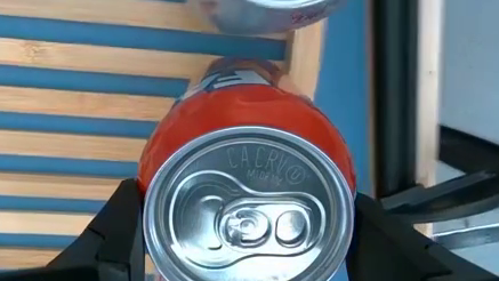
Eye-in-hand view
true width of the can at (248, 181) (m): 0.06
the can at (248, 181) camera range (m): 0.09
